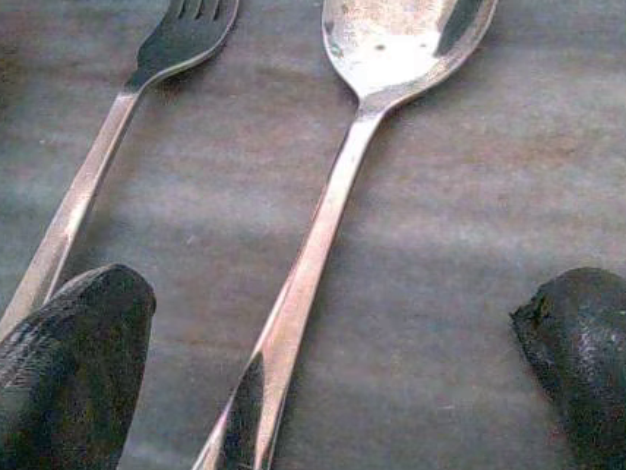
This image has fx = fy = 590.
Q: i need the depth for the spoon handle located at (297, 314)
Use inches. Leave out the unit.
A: 4.4
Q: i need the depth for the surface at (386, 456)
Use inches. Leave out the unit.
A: 3.9
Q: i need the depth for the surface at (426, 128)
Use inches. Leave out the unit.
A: 5.0
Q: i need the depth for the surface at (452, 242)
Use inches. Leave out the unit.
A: 4.5
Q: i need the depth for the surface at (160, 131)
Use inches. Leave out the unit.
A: 5.8
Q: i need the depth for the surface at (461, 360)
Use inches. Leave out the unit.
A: 4.1
